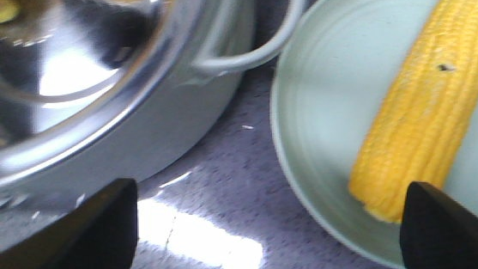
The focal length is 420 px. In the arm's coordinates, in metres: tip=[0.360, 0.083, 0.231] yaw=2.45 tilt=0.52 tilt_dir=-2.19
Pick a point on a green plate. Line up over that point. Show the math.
Green plate: pixel (341, 58)
Where the gripper would land: (282, 186)
Gap right in the picture ≈ 0.040 m
Gap up in the picture ≈ 0.088 m
Picture right, in the arm's axes = (cos(yaw), sin(yaw)) = (cos(2.45), sin(2.45)) = (-0.770, 0.638)
Picture up, in the arm's axes = (-sin(yaw), cos(yaw)) = (-0.638, -0.770)
Move = gap right × picture right + gap up × picture up = 0.040 × (-0.770, 0.638) + 0.088 × (-0.638, -0.770) = (-0.087, -0.042) m
Target = tip + move = (0.360, 0.083) + (-0.087, -0.042) = (0.273, 0.041) m
Length of the move = √((-0.087)² + (-0.042)²) = 0.097 m
Lined up before moving (within 0.02 m)? 0.097 ≥ 0.02, so no
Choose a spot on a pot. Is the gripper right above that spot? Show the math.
Pot: pixel (130, 120)
Where the gripper would land: (282, 186)
Gap right in the picture ≈ -0.060 m
Gap up in the picture ≈ 0.031 m
Picture right, in the arm's axes = (cos(yaw), sin(yaw)) = (cos(2.45), sin(2.45)) = (-0.770, 0.638)
Picture up, in the arm's axes = (-sin(yaw), cos(yaw)) = (-0.638, -0.770)
Move = gap right × picture right + gap up × picture up = -0.060 × (-0.770, 0.638) + 0.031 × (-0.638, -0.770) = (0.026, -0.062) m
Target = tip + move = (0.360, 0.083) + (0.026, -0.062) = (0.386, 0.021) m
Length of the move = √(0.026² + (-0.062)²) = 0.067 m
Lined up (within 0.02 m)? 0.067 ≥ 0.02, so no
